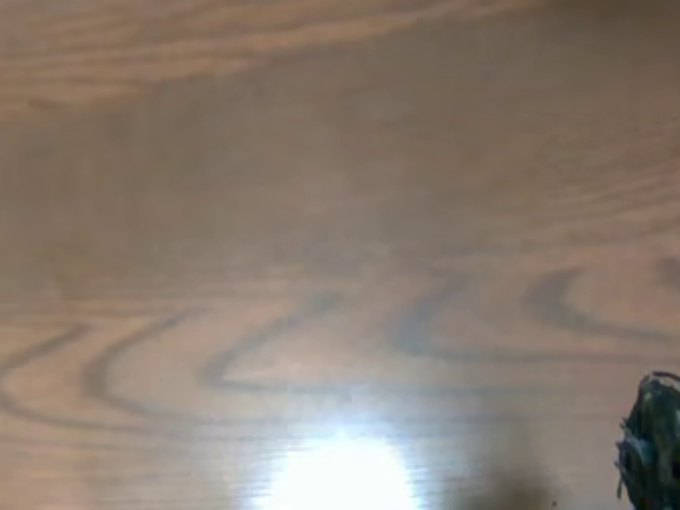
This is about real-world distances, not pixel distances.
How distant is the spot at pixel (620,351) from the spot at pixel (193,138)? 32.7 cm
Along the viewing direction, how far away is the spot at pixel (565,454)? 43.2 cm
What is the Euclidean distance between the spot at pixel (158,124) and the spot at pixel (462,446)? 31.9 cm
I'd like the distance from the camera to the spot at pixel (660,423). 8.7 cm
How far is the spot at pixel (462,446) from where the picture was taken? 44.4 cm
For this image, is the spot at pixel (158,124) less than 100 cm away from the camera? Yep
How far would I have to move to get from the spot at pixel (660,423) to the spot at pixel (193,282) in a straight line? 42.4 cm
